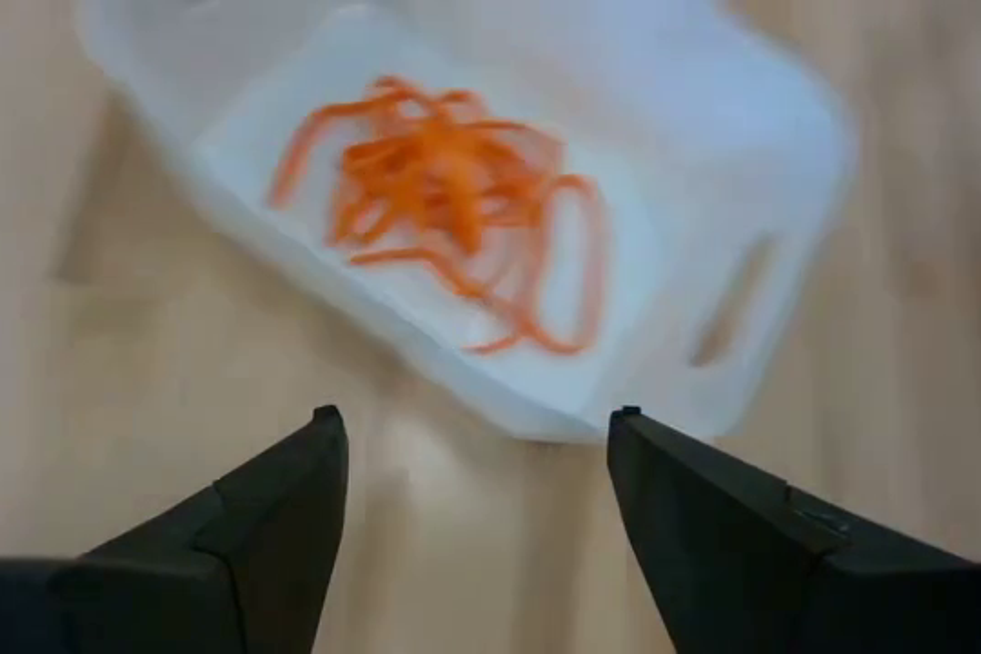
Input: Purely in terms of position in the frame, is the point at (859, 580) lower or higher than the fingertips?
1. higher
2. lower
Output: 2. lower
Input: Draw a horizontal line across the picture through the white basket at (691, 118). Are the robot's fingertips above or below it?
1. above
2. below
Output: 2. below
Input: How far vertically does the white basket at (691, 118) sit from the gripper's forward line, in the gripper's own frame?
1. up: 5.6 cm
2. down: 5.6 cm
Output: 1. up: 5.6 cm
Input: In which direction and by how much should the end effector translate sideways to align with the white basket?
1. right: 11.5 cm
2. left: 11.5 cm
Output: 1. right: 11.5 cm
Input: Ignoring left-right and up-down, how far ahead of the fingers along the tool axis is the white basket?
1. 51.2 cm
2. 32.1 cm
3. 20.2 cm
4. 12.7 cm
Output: 3. 20.2 cm
